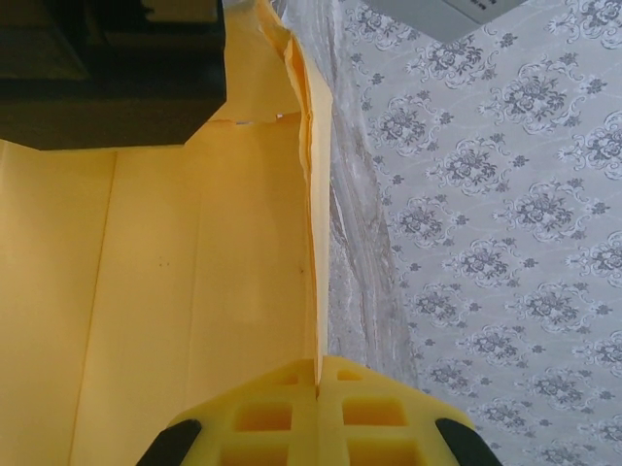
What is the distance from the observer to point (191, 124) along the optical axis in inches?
3.56

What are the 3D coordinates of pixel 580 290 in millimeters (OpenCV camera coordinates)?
(292, 62, 409)

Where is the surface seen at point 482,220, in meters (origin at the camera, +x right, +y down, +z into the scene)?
(0.191, -0.014, 0.425)

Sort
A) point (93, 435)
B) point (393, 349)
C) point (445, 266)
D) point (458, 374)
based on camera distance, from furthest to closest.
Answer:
point (458, 374), point (445, 266), point (393, 349), point (93, 435)

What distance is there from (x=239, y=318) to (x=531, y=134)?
36.2cm

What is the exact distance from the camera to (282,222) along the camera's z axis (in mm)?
143

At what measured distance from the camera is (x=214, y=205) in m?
0.146

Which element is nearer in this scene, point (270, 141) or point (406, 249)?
point (270, 141)

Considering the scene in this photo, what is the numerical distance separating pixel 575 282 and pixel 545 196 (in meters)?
0.104

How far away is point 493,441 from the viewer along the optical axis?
0.535 meters

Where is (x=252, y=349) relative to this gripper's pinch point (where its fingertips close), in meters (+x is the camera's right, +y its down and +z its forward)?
(-0.023, 0.006, 0.044)

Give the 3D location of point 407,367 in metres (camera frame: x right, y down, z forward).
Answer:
(0.120, 0.168, 0.475)

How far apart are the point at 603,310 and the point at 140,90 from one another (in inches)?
19.49

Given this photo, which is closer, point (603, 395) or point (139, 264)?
point (139, 264)

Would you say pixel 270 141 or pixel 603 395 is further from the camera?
pixel 603 395

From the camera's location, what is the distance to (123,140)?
0.096 meters

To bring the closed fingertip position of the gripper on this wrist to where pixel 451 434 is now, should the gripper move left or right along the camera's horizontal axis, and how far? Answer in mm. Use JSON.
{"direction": "right", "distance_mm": 21}

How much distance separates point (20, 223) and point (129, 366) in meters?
0.060

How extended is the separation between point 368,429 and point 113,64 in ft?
0.259

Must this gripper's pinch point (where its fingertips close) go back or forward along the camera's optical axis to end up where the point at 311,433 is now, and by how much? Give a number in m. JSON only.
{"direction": "back", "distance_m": 0.034}

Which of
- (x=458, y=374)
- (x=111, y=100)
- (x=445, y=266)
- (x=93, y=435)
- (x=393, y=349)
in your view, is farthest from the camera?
(x=458, y=374)

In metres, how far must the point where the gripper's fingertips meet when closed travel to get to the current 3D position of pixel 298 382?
0.015

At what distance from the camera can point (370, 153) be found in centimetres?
42.2

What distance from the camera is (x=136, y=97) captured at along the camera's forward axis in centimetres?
7.3

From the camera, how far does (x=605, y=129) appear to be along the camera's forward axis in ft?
1.134

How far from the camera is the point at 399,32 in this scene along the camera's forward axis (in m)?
0.388

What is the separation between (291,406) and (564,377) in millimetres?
513
